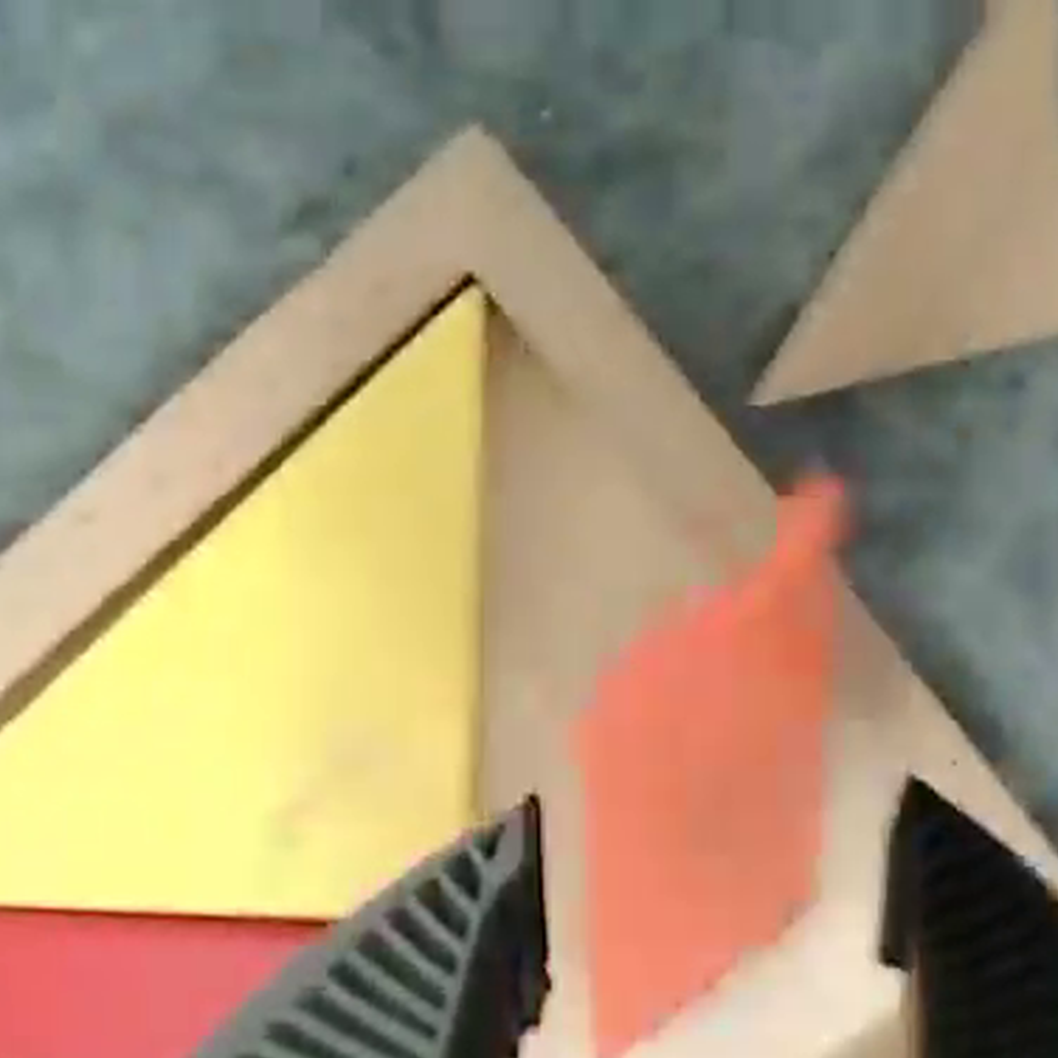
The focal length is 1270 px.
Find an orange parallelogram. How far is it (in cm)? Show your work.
Pixel: (702, 775)
Endpoints: (578, 758), (825, 777)
Span in pixels = √((825 − 578)² + (777 − 758)²) = 248 px
Physical span ≈ 2.8 cm
Depth = focal length × physical span / span in pixels = 1270 × 2.8 / 248 = 14.3 cm
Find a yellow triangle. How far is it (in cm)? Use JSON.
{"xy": [268, 707], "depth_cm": 13.3}
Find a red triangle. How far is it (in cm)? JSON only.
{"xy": [43, 997], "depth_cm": 14.1}
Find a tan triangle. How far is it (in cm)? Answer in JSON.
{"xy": [955, 229], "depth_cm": 12.7}
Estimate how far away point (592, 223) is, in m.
0.126
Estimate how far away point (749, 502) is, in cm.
12.8
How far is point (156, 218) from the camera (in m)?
0.124
